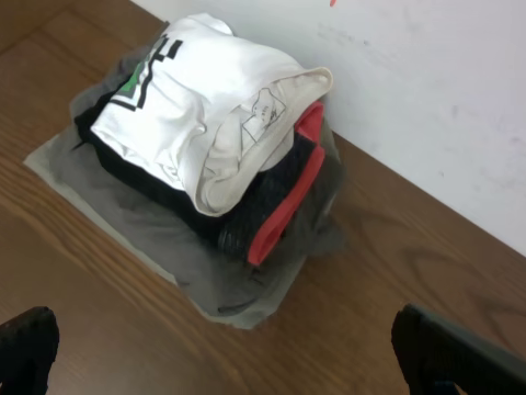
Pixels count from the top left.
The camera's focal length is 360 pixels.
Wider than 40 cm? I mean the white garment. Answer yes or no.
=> No.
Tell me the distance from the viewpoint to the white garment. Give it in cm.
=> 35.6 cm.
